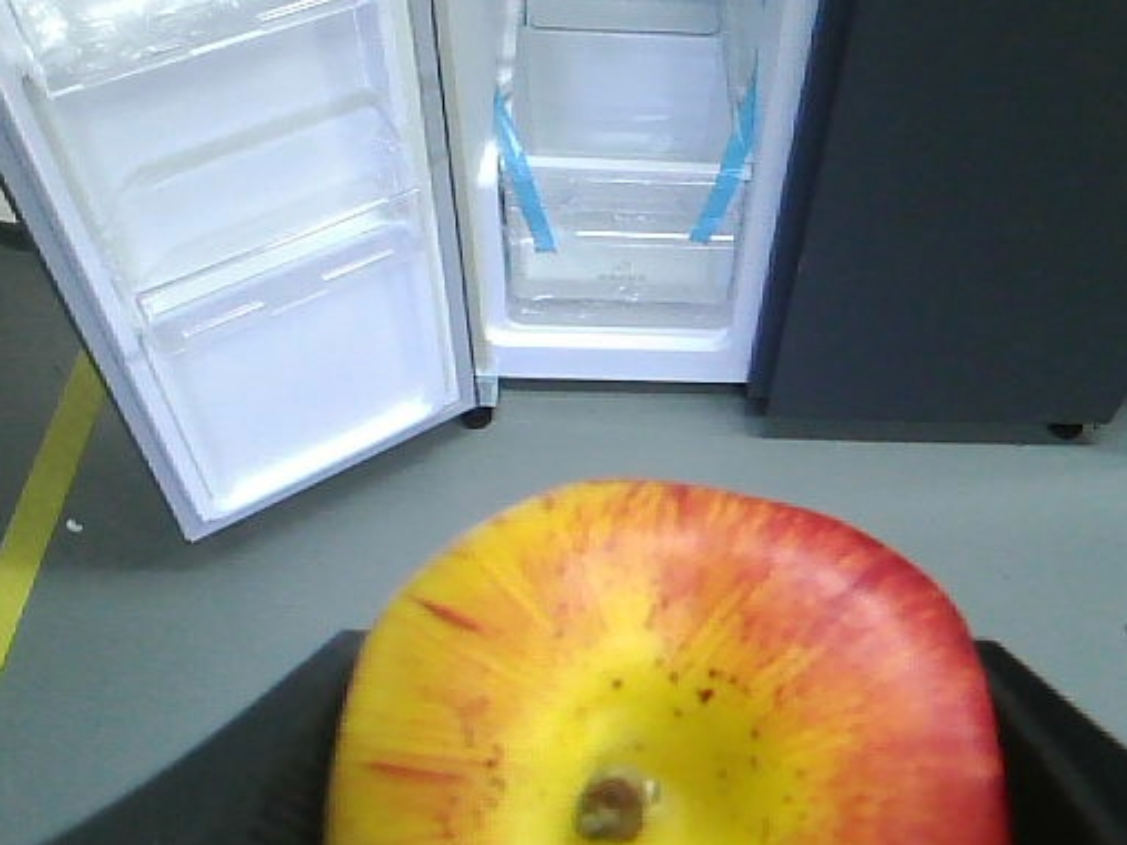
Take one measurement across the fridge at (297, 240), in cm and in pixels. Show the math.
Physical size ≈ 76.4 cm
Endpoints: (34, 240), (776, 240)
Apparent size = 776 − 34 = 742 px
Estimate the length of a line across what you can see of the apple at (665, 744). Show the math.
Physical size ≈ 5.7 cm
Endpoints: (338, 744), (996, 744)
Apparent size = 996 − 338 = 658 px
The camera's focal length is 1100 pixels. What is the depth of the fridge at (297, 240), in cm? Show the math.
Depth = focal length × physical size ÷ apparent size = 1100 × 76.4 ÷ 742 = 113.3 cm
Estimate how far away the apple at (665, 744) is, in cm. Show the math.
Depth = focal length × physical size ÷ apparent size = 1100 × 5.7 ÷ 658 = 9.5 cm
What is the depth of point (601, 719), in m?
0.10
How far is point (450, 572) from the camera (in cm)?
10.5
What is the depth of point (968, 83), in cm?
105.1
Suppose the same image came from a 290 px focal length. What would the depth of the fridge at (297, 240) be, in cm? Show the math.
Depth = focal length × physical size ÷ apparent size = 290 × 76.4 ÷ 742 = 29.9 cm
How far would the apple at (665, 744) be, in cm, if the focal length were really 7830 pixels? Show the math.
Depth = focal length × physical size ÷ apparent size = 7830 × 5.7 ÷ 658 = 67.8 cm
